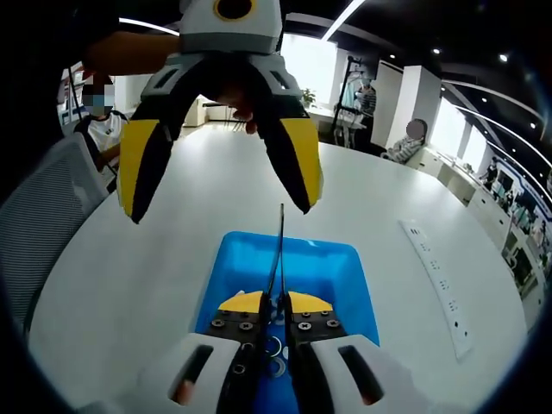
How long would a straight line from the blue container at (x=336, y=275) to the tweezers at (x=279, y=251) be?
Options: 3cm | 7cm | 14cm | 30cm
7cm
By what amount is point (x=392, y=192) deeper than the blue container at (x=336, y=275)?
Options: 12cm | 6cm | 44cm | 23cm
23cm
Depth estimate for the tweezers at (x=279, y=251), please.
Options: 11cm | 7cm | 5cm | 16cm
16cm
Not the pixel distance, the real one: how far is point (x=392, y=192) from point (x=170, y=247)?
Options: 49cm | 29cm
49cm
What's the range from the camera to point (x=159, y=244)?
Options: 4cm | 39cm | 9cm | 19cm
19cm
